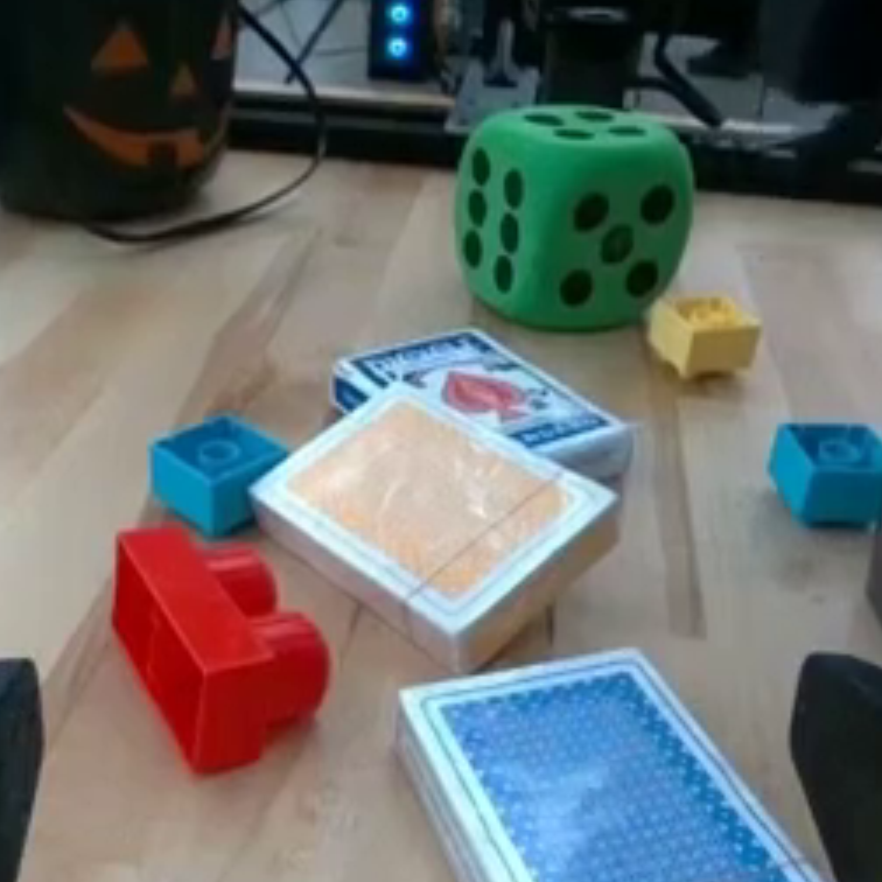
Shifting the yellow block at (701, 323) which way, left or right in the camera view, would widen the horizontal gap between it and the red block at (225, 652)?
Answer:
right
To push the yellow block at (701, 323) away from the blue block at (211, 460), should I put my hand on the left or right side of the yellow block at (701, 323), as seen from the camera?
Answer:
left
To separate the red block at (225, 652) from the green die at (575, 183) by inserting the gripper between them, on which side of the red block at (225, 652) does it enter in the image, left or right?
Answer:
right
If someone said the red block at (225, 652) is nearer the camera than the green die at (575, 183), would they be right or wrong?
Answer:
right
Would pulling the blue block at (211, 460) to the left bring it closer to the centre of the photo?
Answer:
no
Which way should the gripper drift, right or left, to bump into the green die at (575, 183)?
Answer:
right
